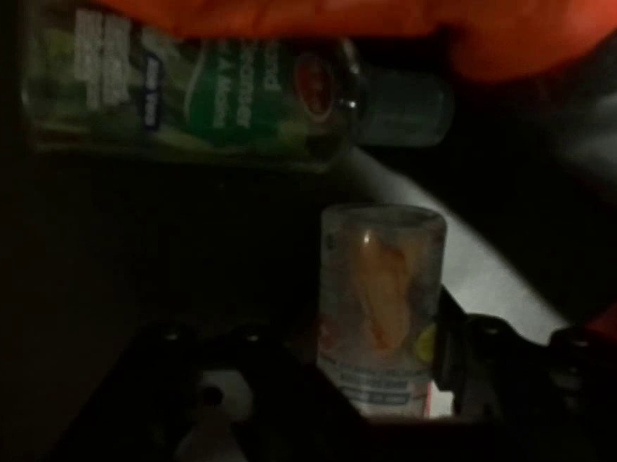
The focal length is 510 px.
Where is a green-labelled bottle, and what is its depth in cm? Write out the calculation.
Pixel: (215, 97)
Edge pixels: (22, 72), (452, 112)
Size in the image = sqrt((452 - 22)^2 + (112 - 72)^2) = 432 px
Real size ≈ 11.5 cm
Depth = focal length * real size / size in the image = 510 * 11.5 / 432 = 13.6 cm
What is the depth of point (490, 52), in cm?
9.6
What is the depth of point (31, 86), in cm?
11.7
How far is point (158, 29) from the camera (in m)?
0.12
